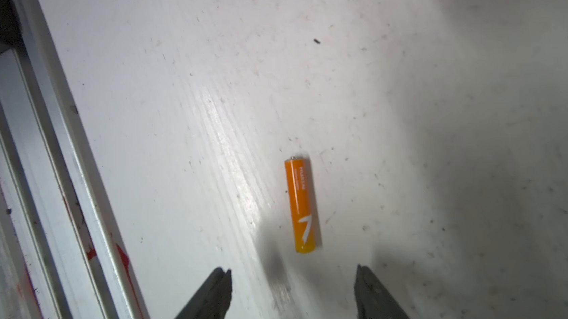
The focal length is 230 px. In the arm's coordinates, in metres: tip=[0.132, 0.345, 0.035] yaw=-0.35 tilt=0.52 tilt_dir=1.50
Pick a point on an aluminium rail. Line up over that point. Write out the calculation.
Aluminium rail: pixel (57, 160)
Going straight down, the gripper lands at: (297, 253)
Offset right in the image ≈ -0.149 m
Offset up in the image ≈ 0.046 m
Image right, in the arm's axes = (cos(yaw), sin(yaw)) = (cos(-0.35), sin(-0.35)) = (0.939, -0.343)
Image up, in the arm's axes = (-sin(yaw), cos(yaw)) = (0.343, 0.939)
Move = offset right × image right + offset up × image up = -0.149 × (0.939, -0.343) + 0.046 × (0.343, 0.939) = (-0.124, 0.094) m
Goal = tip + move = (0.132, 0.345) + (-0.124, 0.094) = (0.008, 0.439) m
Length of the move = √((-0.124)² + 0.094²) = 0.156 m
Lined up before the move (within 0.02 m)? 0.156 ≥ 0.02, so no
